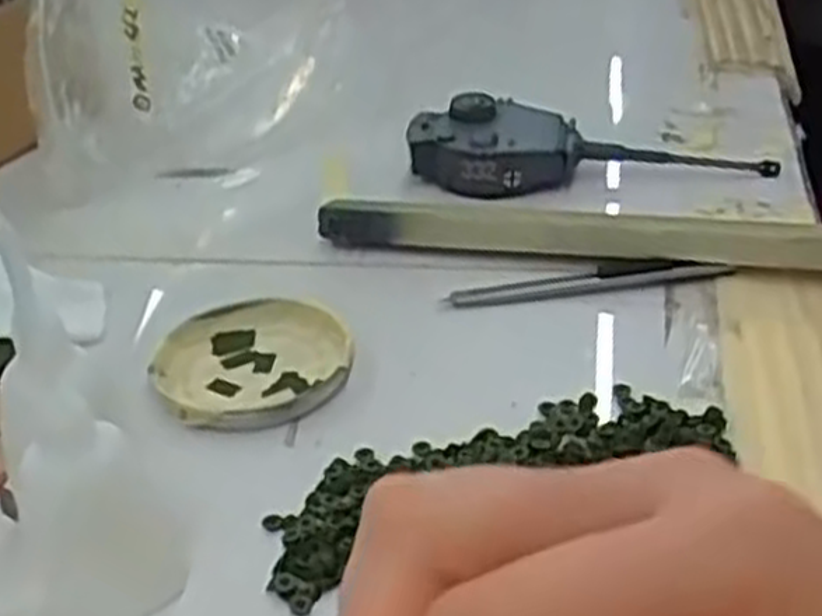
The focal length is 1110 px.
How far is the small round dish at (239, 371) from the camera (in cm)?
45.4
